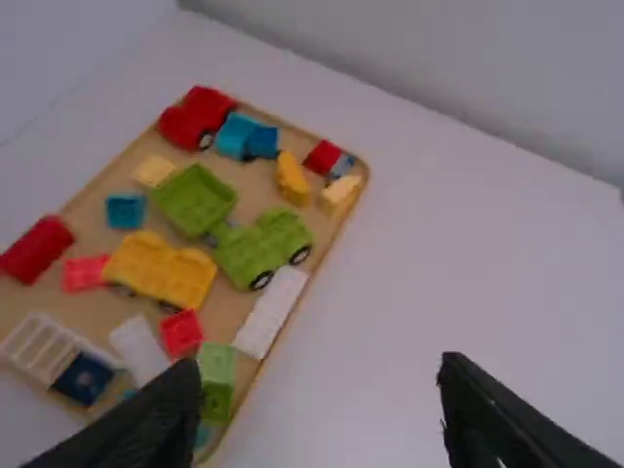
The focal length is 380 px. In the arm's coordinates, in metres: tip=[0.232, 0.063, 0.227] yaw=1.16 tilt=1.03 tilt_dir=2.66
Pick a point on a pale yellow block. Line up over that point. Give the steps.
Pale yellow block: at (154, 173)
Going straight down, the gripper lands at: (285, 450)
Gap right in the picture ≈ -0.158 m
Gap up in the picture ≈ 0.263 m
Picture right, in the arm's axes = (cos(yaw), sin(yaw)) = (cos(1.16), sin(1.16)) = (0.399, 0.917)
Picture up, in the arm's axes = (-sin(yaw), cos(yaw)) = (-0.917, 0.399)
Move = gap right · picture right + gap up · picture up = -0.158 · (0.399, 0.917) + 0.263 · (-0.917, 0.399) = (-0.304, -0.040) m
Goal = tip + move = (0.232, 0.063) + (-0.304, -0.040) = (-0.072, 0.023) m
Distance to move = √((-0.304)² + (-0.040)²) = 0.307 m
Lined up before moving (within 0.02 m)? 0.307 ≥ 0.02, so no
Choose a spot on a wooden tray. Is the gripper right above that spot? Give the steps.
Wooden tray: at (248, 385)
Going straight down, the gripper lands at: (285, 450)
Gap right in the picture ≈ -0.035 m
Gap up in the picture ≈ 0.049 m
Picture right, in the arm's axes = (cos(yaw), sin(yaw)) = (cos(1.16), sin(1.16)) = (0.399, 0.917)
Picture up, in the arm's axes = (-sin(yaw), cos(yaw)) = (-0.917, 0.399)
Move = gap right · picture right + gap up · picture up = -0.035 · (0.399, 0.917) + 0.049 · (-0.917, 0.399) = (-0.059, -0.013) m
Goal = tip + move = (0.232, 0.063) + (-0.059, -0.013) = (0.173, 0.050) m
Distance to move = √((-0.059)² + (-0.013)²) = 0.060 m
Lined up (within 0.02 m)? 0.060 ≥ 0.02, so no
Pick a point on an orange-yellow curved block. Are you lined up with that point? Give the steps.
Orange-yellow curved block: at (292, 180)
Going straight down, the gripper lands at: (285, 450)
Gap right in the picture ≈ -0.008 m
Gap up in the picture ≈ 0.255 m
Picture right, in the arm's axes = (cos(yaw), sin(yaw)) = (cos(1.16), sin(1.16)) = (0.399, 0.917)
Picture up, in the arm's axes = (-sin(yaw), cos(yaw)) = (-0.917, 0.399)
Move = gap right · picture right + gap up · picture up = -0.008 · (0.399, 0.917) + 0.255 · (-0.917, 0.399) = (-0.237, 0.094) m
Goal = tip + move = (0.232, 0.063) + (-0.237, 0.094) = (-0.005, 0.157) m
Distance to move = √((-0.237)² + 0.094²) = 0.255 m
Lined up (within 0.02 m)? 0.255 ≥ 0.02, so no
